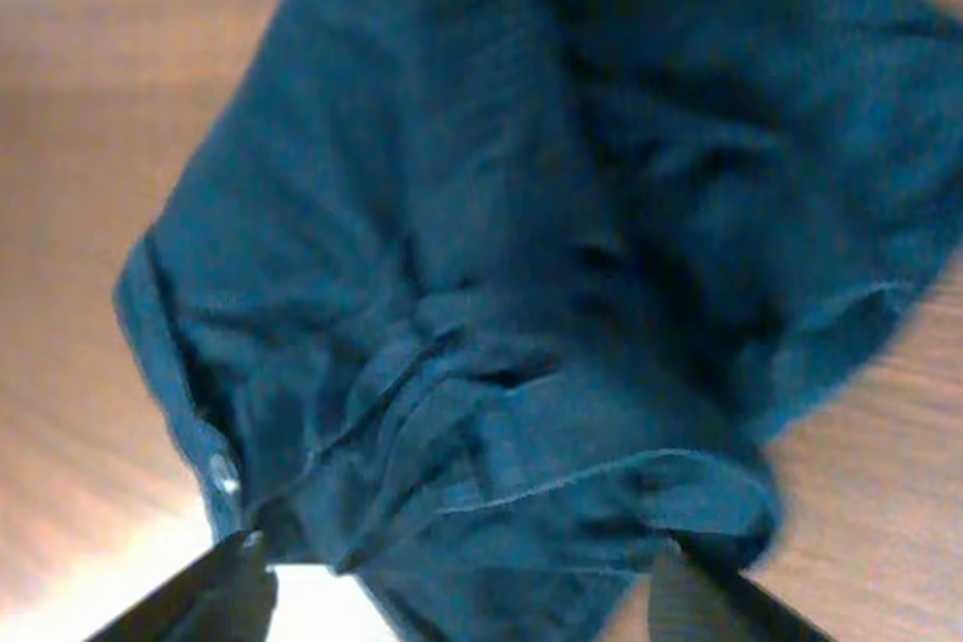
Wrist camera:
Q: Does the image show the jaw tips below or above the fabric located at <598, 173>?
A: below
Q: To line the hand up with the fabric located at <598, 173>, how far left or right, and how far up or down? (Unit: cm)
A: 4.4 right and 2.2 up
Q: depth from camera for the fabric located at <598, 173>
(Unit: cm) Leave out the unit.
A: 22.1
